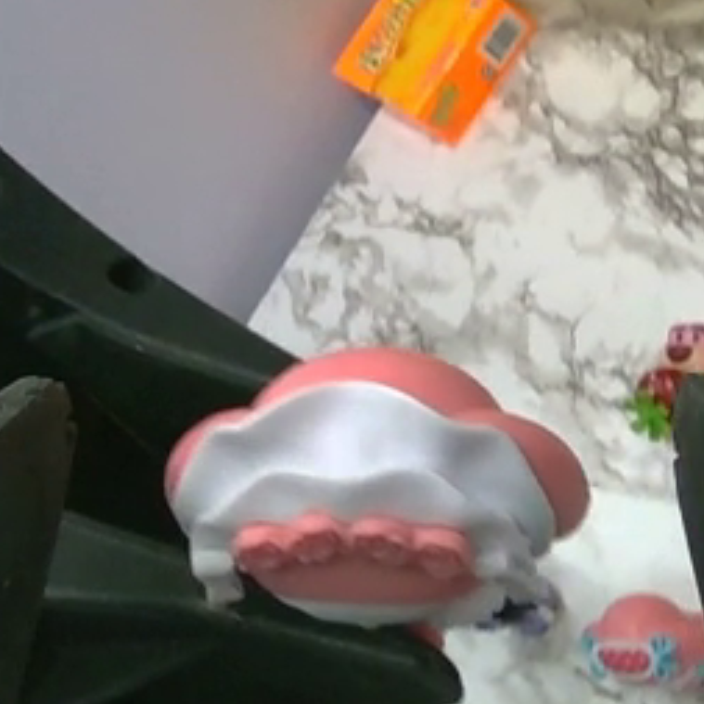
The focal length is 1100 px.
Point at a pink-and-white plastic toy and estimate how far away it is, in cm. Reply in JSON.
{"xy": [377, 491], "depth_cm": 13.7}
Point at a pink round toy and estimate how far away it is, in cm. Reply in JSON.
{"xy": [646, 641], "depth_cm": 45.1}
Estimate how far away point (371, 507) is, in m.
0.138
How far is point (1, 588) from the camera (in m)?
0.123
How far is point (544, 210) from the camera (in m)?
0.686
